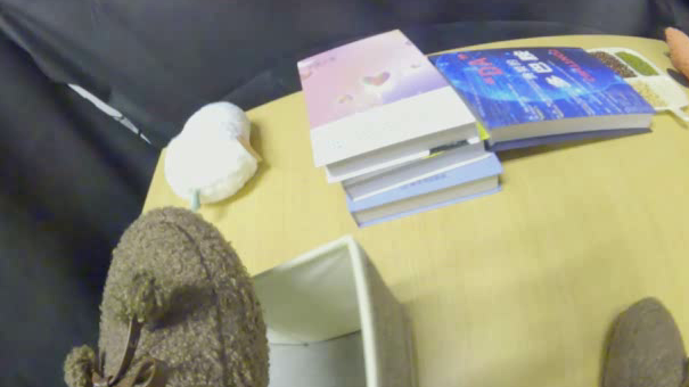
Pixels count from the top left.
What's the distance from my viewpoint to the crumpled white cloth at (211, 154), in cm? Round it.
About 46 cm from the camera.
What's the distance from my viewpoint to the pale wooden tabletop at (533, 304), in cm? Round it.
About 29 cm from the camera.
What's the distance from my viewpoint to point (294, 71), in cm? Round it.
About 72 cm from the camera.
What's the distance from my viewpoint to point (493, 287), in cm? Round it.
About 31 cm from the camera.
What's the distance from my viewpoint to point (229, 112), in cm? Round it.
About 53 cm from the camera.
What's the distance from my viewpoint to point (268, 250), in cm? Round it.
About 43 cm from the camera.
